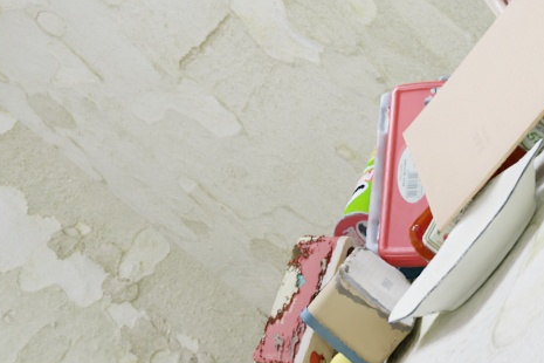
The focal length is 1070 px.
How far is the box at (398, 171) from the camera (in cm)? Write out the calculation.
Endpoints: (423, 81), (410, 278)
Actual size ≈ 20.8 cm
Size in pixels = √((423 - 410)² + (278 - 81)²) = 197 px
Distance = focal length · actual size / size in pixels = 1070 · 20.8 / 197 = 113.0 cm
